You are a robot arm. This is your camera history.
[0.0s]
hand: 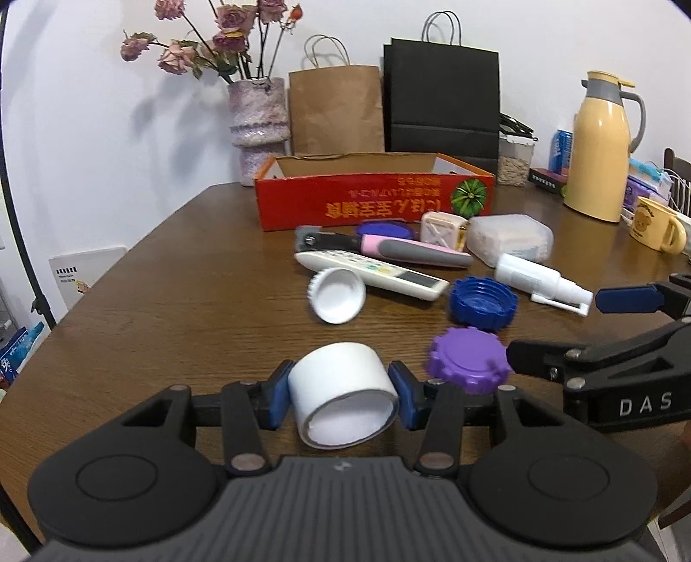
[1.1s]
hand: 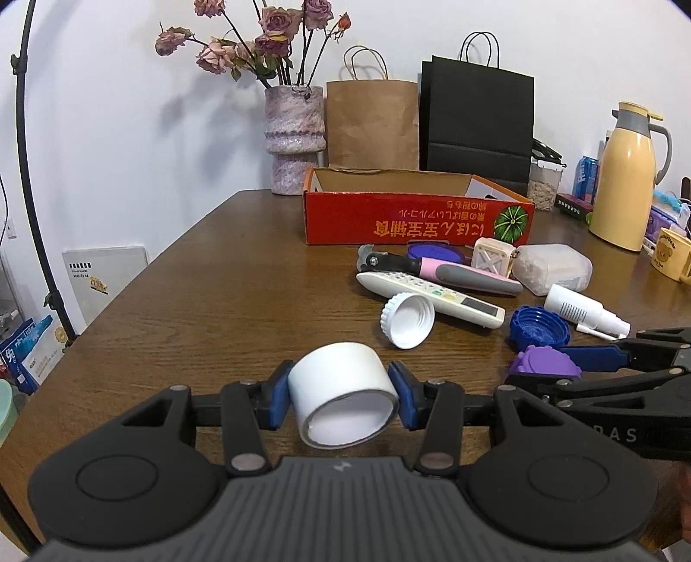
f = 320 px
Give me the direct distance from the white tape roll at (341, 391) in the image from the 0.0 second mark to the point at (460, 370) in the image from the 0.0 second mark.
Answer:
9.1 cm
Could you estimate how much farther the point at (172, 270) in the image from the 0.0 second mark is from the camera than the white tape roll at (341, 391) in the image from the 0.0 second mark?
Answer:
21.6 cm
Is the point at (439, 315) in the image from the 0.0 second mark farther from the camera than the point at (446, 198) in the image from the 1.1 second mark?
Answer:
No
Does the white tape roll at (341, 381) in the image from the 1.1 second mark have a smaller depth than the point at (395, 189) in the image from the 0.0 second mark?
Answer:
Yes
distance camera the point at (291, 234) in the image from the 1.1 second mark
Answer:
45.0 cm
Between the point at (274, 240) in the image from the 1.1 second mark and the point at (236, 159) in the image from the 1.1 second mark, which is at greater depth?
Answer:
The point at (236, 159) in the image from the 1.1 second mark
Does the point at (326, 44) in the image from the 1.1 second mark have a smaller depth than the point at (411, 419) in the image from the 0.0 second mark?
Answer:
No
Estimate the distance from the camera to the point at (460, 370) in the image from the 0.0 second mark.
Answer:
17.2 cm
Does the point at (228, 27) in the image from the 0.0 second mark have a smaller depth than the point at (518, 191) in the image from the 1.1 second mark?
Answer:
Yes
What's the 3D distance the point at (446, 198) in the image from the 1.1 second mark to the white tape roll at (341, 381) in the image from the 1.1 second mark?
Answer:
33.6 cm
